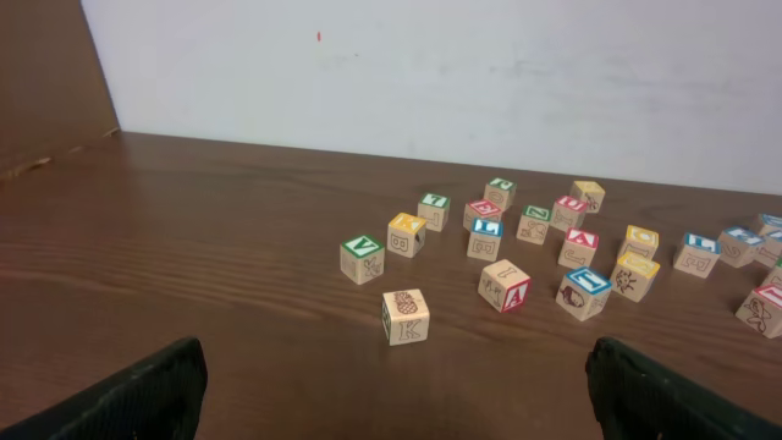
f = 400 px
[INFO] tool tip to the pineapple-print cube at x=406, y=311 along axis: 0.165 m.
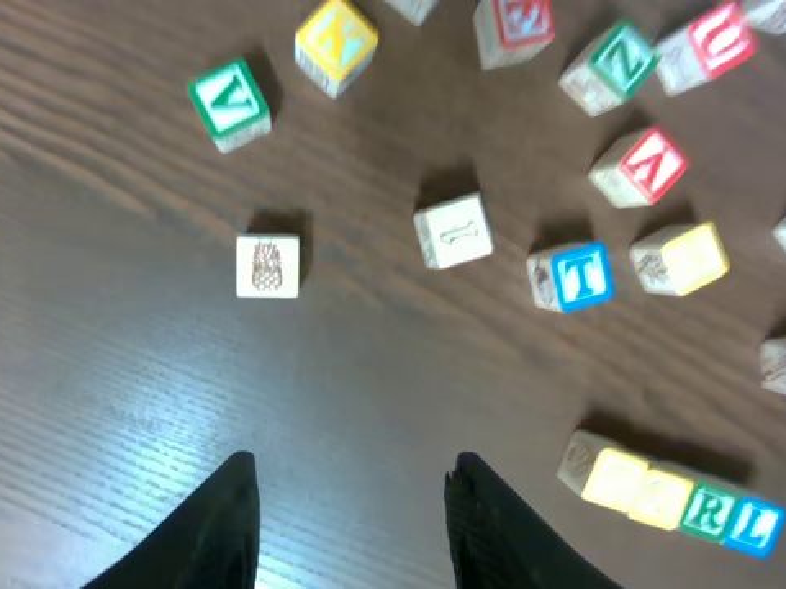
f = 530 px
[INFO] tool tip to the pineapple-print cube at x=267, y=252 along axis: 0.171 m.
